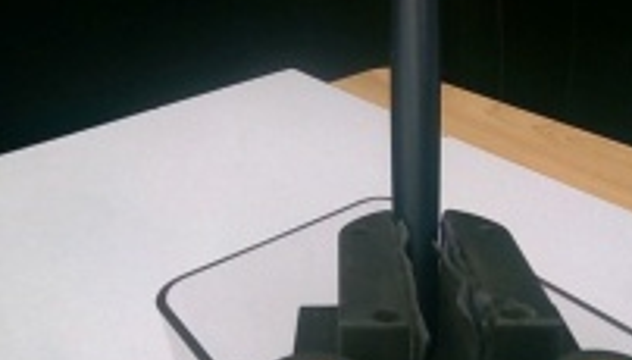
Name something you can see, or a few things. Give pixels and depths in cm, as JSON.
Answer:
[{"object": "dark chopstick", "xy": [414, 86], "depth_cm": 9.2}]

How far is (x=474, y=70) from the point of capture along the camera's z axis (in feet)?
4.832

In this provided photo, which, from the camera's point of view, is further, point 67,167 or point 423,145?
point 67,167

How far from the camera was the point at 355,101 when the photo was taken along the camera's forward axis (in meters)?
0.510

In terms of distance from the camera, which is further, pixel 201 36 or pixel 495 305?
pixel 201 36

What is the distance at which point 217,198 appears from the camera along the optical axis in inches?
15.72

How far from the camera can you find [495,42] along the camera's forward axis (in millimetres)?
1482

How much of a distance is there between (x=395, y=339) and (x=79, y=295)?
286mm

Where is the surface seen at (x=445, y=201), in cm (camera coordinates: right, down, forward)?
(7.1, 1.2, 36.7)

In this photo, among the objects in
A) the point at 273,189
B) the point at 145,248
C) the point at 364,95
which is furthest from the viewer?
the point at 364,95

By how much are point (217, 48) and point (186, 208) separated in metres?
0.607

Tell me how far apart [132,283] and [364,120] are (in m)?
0.211

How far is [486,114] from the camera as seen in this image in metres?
0.512

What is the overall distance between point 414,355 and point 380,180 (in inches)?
12.92

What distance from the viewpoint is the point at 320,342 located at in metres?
0.080

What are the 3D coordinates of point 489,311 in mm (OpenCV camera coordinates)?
(19, 14, 71)

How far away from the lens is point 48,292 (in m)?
0.331

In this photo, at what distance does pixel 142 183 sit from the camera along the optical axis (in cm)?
42.6
